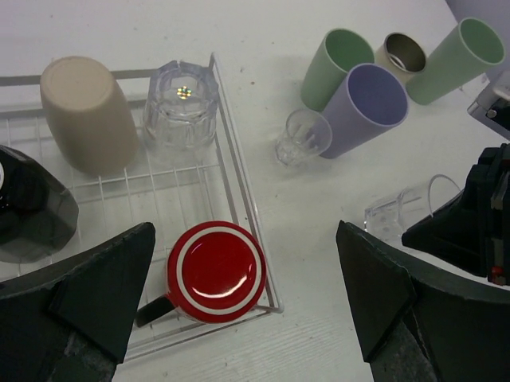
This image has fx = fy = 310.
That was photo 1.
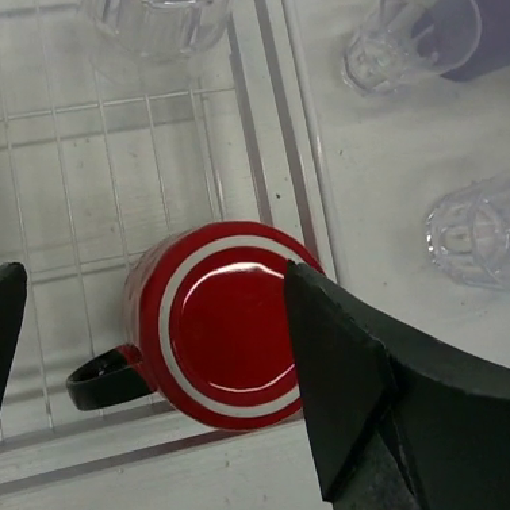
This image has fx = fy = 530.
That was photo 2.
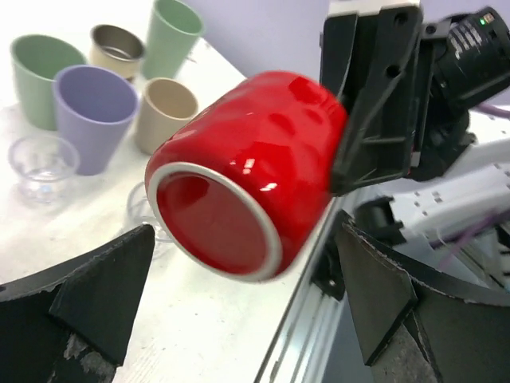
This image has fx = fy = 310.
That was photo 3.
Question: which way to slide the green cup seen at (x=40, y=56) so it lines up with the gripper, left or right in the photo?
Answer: Right.

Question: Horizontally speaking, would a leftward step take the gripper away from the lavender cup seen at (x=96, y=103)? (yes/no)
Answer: No.

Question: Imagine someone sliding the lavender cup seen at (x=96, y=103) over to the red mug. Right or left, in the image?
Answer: Right.

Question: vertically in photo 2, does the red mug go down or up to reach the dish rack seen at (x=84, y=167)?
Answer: Up.

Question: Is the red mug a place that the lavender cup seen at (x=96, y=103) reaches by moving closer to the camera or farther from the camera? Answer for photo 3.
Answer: Closer.

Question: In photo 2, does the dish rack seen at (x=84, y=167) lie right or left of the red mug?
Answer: Left.

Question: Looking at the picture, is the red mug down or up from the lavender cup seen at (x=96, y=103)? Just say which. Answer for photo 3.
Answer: Down.

